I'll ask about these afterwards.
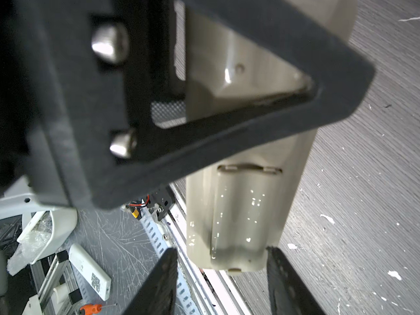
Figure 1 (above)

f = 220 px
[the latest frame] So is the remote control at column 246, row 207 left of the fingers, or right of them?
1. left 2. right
2. right
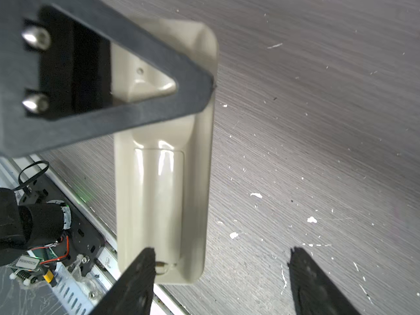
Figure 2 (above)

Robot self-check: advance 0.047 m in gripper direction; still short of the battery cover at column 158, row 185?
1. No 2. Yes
1. No
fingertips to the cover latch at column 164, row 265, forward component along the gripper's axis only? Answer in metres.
0.011 m.
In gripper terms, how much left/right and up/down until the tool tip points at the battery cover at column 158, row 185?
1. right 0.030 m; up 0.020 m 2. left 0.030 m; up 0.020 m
2. left 0.030 m; up 0.020 m
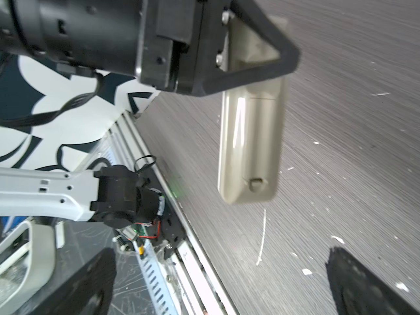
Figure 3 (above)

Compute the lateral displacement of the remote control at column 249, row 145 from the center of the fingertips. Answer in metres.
Right 0.020 m.
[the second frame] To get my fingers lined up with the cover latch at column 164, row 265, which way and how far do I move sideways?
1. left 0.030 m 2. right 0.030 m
1. left 0.030 m
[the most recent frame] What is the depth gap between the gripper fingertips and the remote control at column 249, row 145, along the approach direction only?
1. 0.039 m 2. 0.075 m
2. 0.075 m
